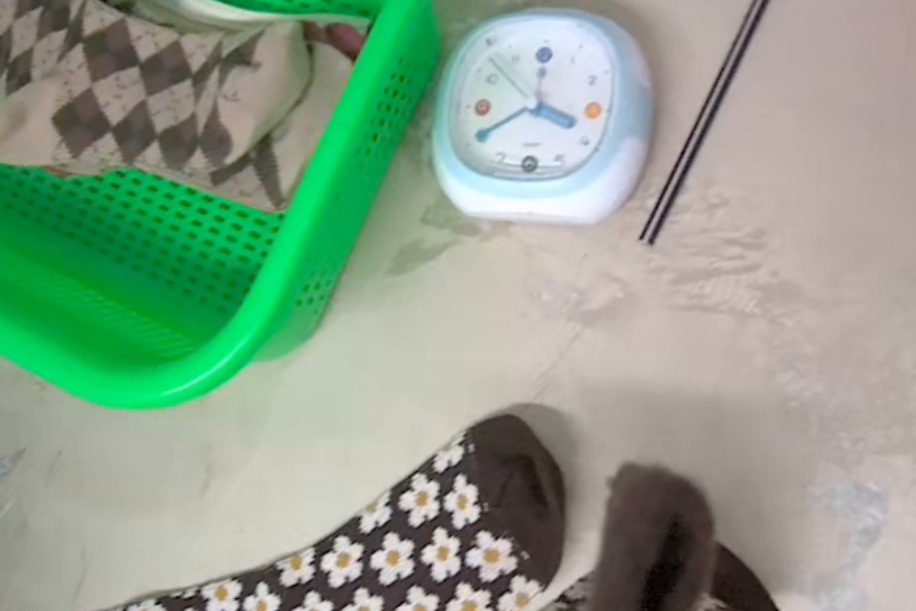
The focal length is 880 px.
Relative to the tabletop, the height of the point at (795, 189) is 0.0 centimetres.
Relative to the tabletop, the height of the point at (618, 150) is 3.5 centimetres.
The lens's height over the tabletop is 40.1 centimetres.
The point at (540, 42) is 3.0 centimetres above the tabletop.
